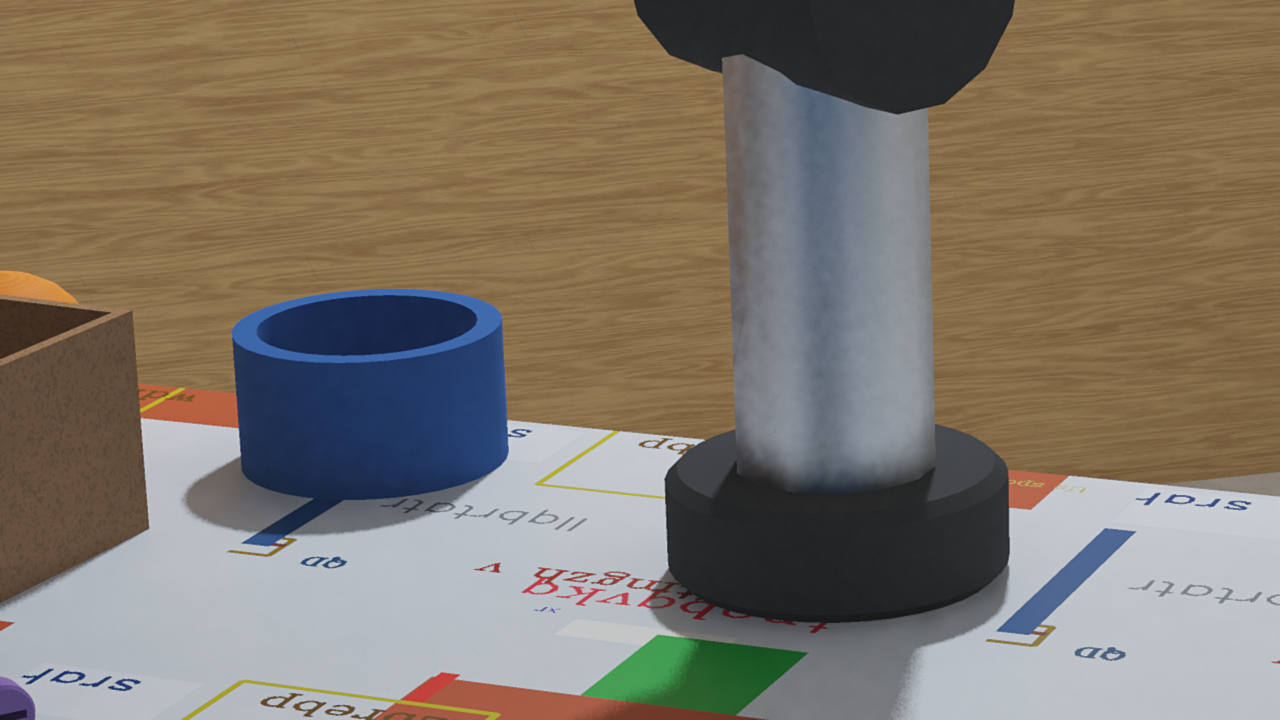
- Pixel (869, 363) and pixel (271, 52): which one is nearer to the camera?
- pixel (869, 363)
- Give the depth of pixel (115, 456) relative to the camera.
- 134cm
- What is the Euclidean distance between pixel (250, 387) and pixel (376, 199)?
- 274cm
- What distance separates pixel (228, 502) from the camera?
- 138cm
